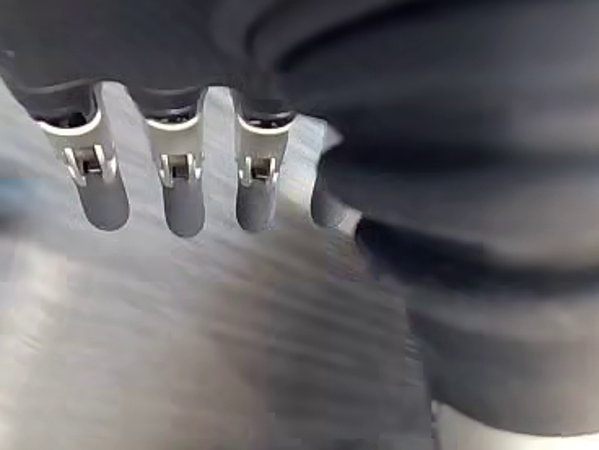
1. What is the Euclidean distance between the surface at (381, 220) and the surface at (36, 59)?
61mm
2. Distance of the surface at (17, 59) from the lens?
82mm
3. I'd like the distance from the camera to the surface at (34, 111).
111mm
4. the depth at the surface at (36, 59)?
81mm
5. How far is the surface at (323, 113) from me, looking through this camera?
67mm
6. Which has more distance from the camera: the surface at (272, 400) or the surface at (381, 220)?
the surface at (272, 400)
7. Does the surface at (80, 253) lie beyond 300mm of the camera? True or false?
true
